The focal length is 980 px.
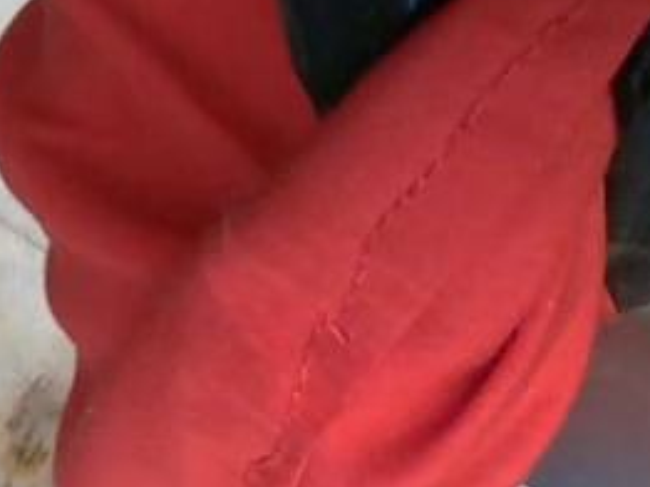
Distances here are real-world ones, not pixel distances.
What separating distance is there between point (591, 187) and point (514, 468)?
31 mm

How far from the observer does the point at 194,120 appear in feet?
0.315

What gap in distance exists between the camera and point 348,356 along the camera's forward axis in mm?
66

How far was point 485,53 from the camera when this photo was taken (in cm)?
5.8

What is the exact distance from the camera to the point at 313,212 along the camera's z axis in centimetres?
6.3

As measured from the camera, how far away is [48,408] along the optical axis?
3.268ft

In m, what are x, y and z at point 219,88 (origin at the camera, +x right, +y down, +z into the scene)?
(-0.009, -0.013, 0.092)

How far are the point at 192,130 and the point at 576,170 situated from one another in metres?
0.047

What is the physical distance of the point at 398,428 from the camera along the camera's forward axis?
0.072 metres

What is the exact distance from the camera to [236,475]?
3.29 inches

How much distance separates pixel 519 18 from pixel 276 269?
22 mm

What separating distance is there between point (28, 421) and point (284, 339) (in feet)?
3.248

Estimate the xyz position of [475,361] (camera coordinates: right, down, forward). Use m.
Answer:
(0.010, 0.008, 0.067)

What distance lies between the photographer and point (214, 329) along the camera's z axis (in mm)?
73

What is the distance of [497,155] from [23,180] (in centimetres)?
8.2

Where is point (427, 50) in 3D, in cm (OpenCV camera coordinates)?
(0.6, -1.1, 6.0)

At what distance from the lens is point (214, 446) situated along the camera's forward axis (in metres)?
0.081
